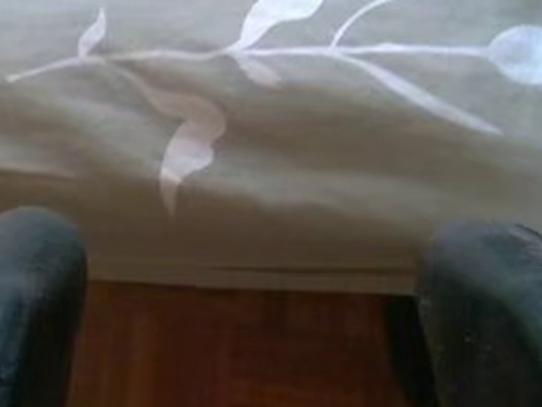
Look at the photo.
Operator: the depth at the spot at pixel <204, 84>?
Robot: 29.8 centimeters.
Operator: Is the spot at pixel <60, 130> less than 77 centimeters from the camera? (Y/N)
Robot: Y.
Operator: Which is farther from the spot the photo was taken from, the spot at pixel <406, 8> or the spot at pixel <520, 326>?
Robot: The spot at pixel <406, 8>.
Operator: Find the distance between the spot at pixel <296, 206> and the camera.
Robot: 30.7 centimeters.
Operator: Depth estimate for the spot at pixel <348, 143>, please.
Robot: 29.1 centimeters.
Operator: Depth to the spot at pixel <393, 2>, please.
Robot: 28.5 centimeters.
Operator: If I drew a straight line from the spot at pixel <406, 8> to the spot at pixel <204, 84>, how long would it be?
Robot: 8.3 centimeters.
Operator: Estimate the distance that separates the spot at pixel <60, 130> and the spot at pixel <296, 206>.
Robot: 10.6 centimeters.
